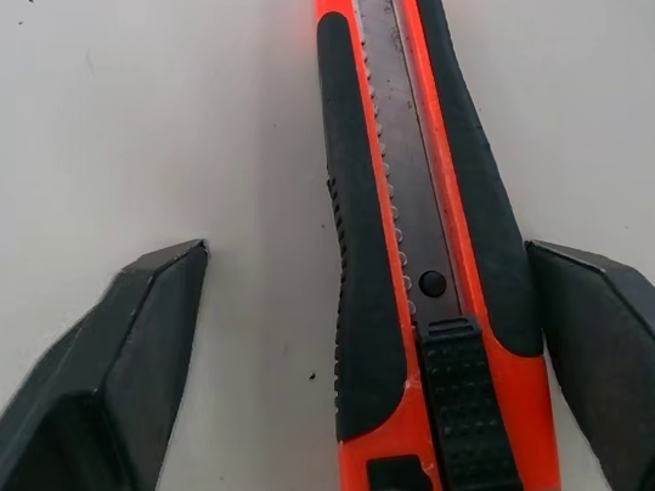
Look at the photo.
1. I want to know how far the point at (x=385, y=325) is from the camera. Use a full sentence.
The image puts the point at (x=385, y=325) at a depth of 7.9 centimetres.
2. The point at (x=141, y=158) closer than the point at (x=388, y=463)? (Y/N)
N
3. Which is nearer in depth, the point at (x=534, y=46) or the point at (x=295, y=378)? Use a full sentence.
Of the point at (x=295, y=378) and the point at (x=534, y=46), the one nearer the lens is the point at (x=295, y=378).
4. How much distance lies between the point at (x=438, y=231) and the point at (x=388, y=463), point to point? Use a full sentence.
The Euclidean distance from the point at (x=438, y=231) to the point at (x=388, y=463) measures 4.1 centimetres.
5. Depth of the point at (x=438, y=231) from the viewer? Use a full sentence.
Along the camera's viewing axis, the point at (x=438, y=231) is 9.0 centimetres out.
